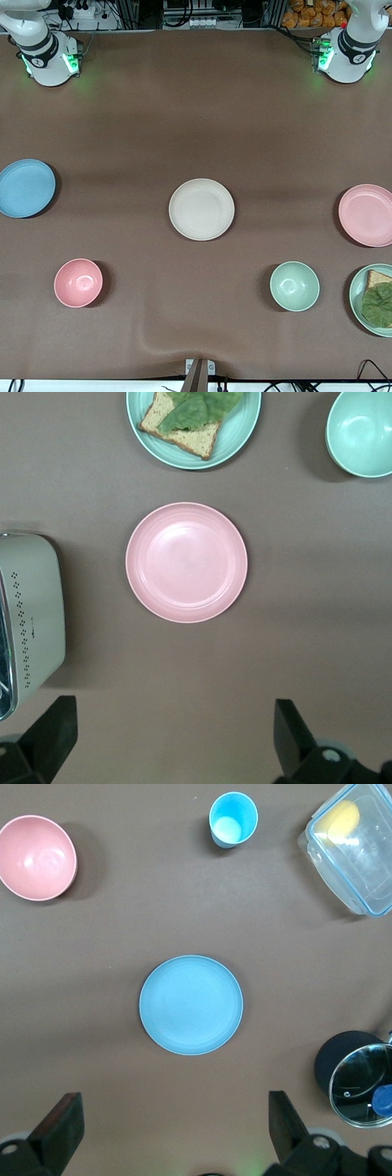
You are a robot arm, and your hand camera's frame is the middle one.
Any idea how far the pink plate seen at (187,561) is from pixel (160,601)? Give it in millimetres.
Approximately 83 millimetres.
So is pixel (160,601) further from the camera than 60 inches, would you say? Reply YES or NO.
NO
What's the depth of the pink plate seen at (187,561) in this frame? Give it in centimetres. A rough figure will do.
Its depth is about 56 centimetres.
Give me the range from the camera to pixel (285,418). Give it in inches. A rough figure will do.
Roughly 20 inches from the viewpoint.
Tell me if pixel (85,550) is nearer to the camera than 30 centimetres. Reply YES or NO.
NO
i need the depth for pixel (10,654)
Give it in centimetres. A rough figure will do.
It's about 43 centimetres away.
